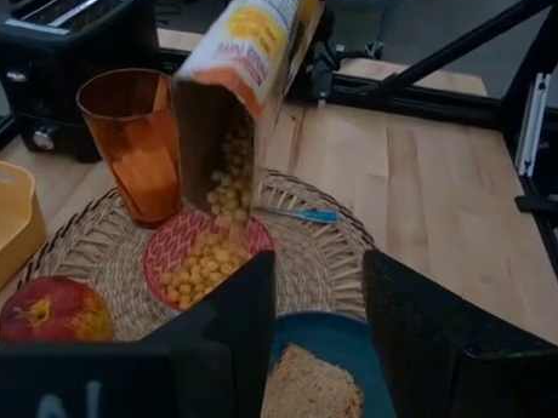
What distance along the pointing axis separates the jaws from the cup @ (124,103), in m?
Looks like 0.313 meters.
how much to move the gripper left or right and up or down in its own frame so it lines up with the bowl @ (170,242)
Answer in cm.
You'd move 12.5 centimeters left and 10.7 centimeters down.
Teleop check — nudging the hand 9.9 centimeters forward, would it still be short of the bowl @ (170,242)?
Yes.
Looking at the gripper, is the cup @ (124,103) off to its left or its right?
Hmm, left.
